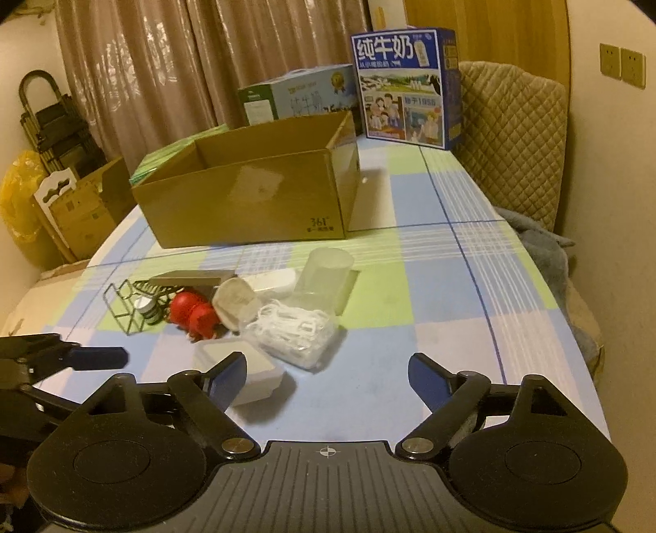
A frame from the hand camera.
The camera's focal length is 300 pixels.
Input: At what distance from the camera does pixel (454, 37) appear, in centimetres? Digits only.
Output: 45.4
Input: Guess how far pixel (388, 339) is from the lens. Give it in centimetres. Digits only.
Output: 28.0
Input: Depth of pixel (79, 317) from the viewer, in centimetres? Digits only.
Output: 39.7
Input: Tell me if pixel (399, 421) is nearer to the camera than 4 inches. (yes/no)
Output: No.
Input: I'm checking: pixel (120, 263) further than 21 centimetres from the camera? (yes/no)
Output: Yes.
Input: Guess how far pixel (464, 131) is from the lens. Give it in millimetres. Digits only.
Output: 639
